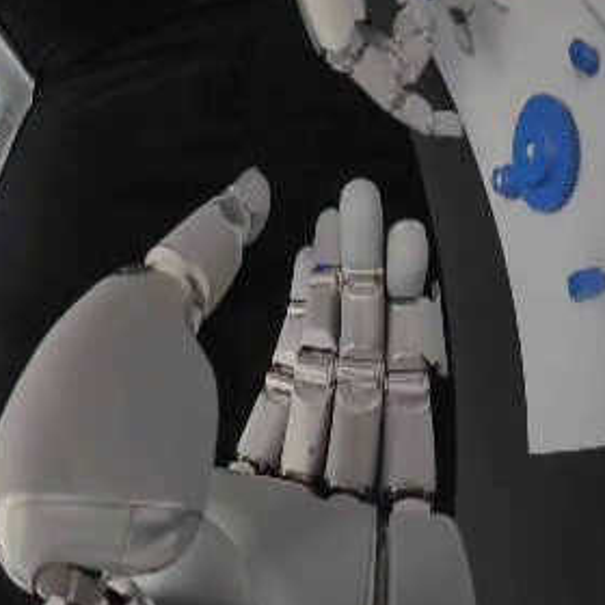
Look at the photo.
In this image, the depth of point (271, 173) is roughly 74.2 centimeters.
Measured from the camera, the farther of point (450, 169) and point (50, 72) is point (50, 72).
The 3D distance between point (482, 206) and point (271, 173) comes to 57.0 centimeters.
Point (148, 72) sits 96.9 centimeters from the camera.
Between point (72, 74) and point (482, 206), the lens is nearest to point (482, 206).
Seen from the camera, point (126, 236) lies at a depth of 72.5 centimeters.
